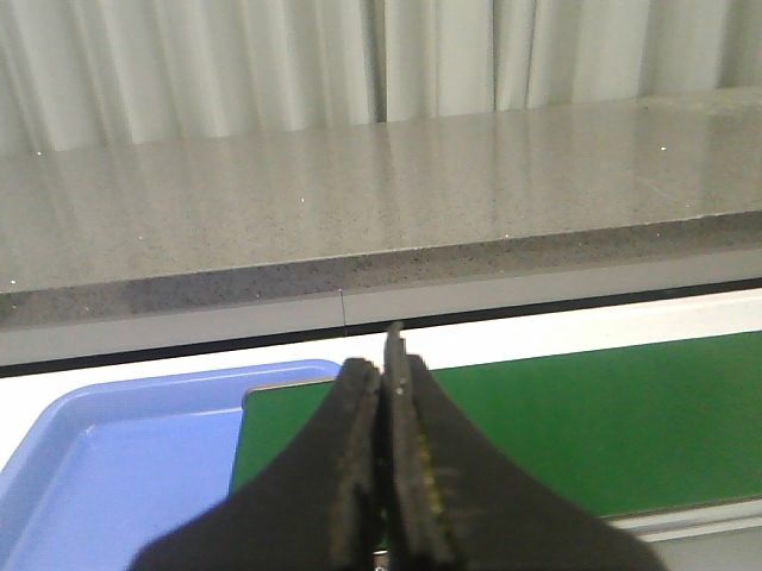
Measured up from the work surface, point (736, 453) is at 0 mm.
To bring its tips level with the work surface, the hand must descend 191 mm.
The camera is 277 mm above the work surface.
